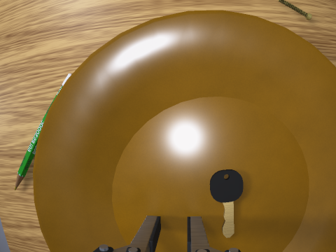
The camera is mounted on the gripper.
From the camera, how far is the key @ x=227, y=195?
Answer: around 14.5 cm
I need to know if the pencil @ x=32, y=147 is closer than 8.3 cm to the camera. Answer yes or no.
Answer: no
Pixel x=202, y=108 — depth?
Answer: around 15.0 cm
